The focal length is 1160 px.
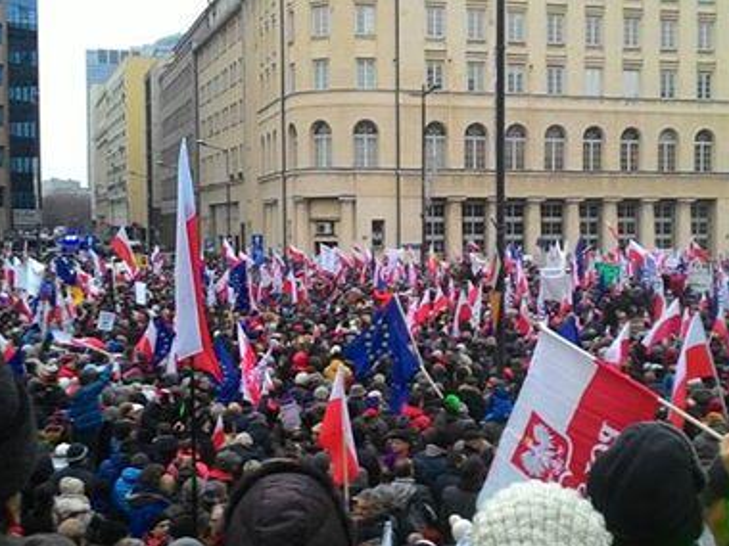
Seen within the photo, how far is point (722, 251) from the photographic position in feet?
208

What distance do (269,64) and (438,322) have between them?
49136 millimetres

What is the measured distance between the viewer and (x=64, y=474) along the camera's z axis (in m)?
8.37

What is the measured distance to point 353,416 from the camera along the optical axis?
36.2 feet

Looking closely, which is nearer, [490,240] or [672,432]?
[672,432]

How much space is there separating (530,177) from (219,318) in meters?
41.7

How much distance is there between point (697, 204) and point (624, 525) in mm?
64543

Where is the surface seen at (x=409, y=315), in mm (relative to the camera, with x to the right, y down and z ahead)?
(774, 720, 19764)

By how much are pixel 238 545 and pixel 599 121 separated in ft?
205

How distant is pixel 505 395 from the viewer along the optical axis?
12027 mm

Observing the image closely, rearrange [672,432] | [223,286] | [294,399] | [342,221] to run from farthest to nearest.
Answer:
[342,221]
[223,286]
[294,399]
[672,432]

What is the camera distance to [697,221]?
65.1m

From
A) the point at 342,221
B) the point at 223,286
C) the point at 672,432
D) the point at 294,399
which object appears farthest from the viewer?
the point at 342,221

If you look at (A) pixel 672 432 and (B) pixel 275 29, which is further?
(B) pixel 275 29

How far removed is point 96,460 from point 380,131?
50.0 metres

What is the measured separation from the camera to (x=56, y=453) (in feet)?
33.5

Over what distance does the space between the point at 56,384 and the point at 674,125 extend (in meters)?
55.5

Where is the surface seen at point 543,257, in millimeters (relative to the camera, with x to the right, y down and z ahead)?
(7771, -665, 49753)

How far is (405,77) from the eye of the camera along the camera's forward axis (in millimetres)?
60029

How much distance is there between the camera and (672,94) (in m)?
63.9

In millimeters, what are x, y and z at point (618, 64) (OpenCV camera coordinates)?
(14054, -11571, 63191)

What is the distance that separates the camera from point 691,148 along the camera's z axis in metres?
64.2

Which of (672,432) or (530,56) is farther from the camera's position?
(530,56)
